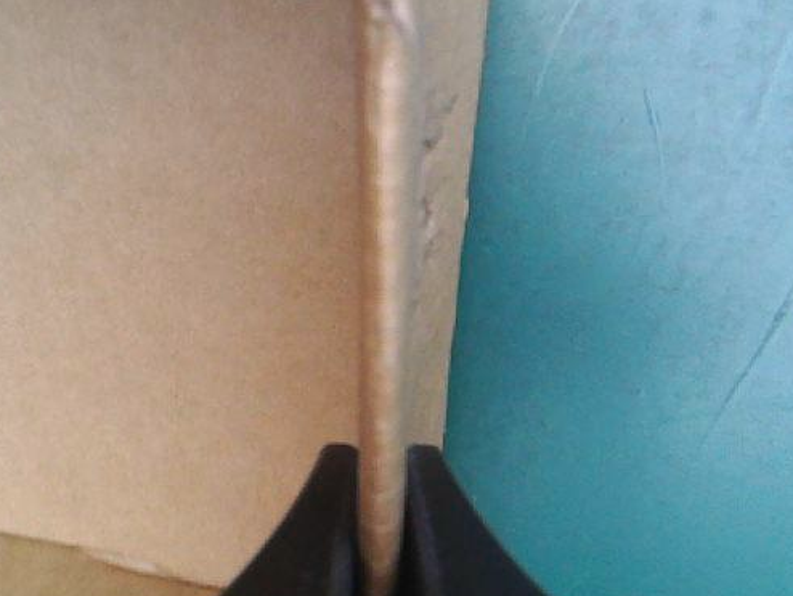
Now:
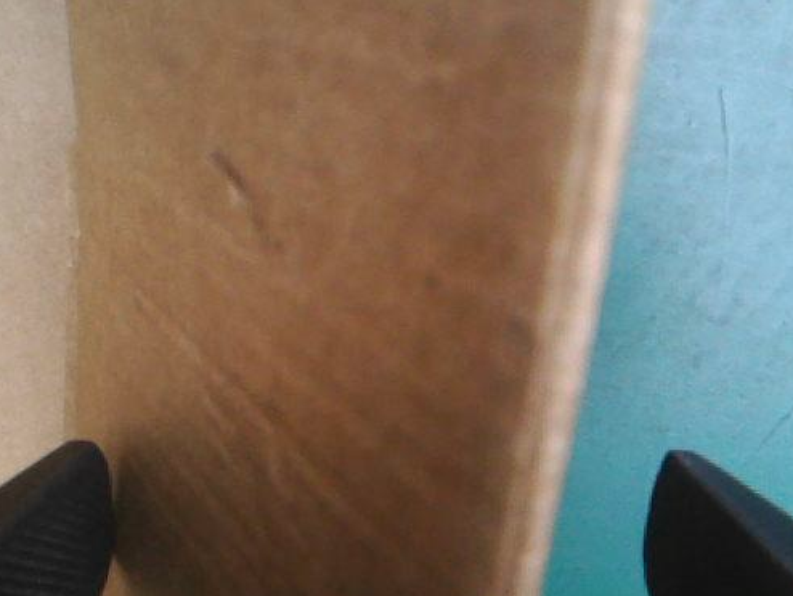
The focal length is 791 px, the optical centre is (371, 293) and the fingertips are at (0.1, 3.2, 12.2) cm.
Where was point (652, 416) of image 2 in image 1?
[623, 379]
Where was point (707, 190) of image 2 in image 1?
[644, 175]
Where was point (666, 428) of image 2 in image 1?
[637, 389]
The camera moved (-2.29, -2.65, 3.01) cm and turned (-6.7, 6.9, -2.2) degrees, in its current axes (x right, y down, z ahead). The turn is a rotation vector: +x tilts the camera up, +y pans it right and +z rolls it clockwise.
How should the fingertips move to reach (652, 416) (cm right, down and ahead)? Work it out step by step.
Same point in image 1: (623, 379)
Lens distortion: small
With the camera's turn undone = (623, 379) rotated by (6.7, -6.9, 2.2) degrees = (519, 292)
Parallax in x = 519 - 652 = -133 px
Pixels from centre = 519 - 371 = 148 px
Depth = (focal length * move right - pixels from centre * move ahead) / parallax = (791 * (-2.29) - 148 * 3.01) / (-133) = (-1811.39 - 445.48) / (-133) = -2256.87 / (-133) = 17.0 cm
Right of the camera = (x - centre x) * depth / focal length = (652 - 371) * 17.0 / 791 = 6.0 cm
Down from the camera = (y - centre y) * depth / focal length = (416 - 293) * 17.0 / 791 = 2.6 cm
From the fingertips = (right, down, depth) - fingertips = (6.0, 2.6, 17.0) - (0.1, 3.2, 12.2) = (5.9, -0.6, 4.8) cm
If I closed now, would that point be between the fingertips? no
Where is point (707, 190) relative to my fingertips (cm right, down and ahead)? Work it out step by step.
Same point in image 1: (644, 175)
Lens distortion: small
With the camera's turn undone = (644, 175) rotated by (6.7, -6.9, 2.2) degrees = (552, 93)
Parallax in x = 552 - 707 = -155 px
Pixels from centre = 552 - 371 = 181 px
Depth = (focal length * move right - pixels from centre * move ahead) / parallax = (791 * (-2.29) - 181 * 3.01) / (-155) = (-1811.39 - 544.81) / (-155) = -2356.2 / (-155) = 15.2 cm
Right of the camera = (x - centre x) * depth / focal length = (707 - 371) * 15.2 / 791 = 6.5 cm
Down from the camera = (y - centre y) * depth / focal length = (190 - 293) * 15.2 / 791 = -2.0 cm
From the fingertips = (right, down, depth) - fingertips = (6.5, -2.0, 15.2) - (0.1, 3.2, 12.2) = (6.4, -5.2, 3.0) cm
If I closed now, would that point be between the fingertips? no
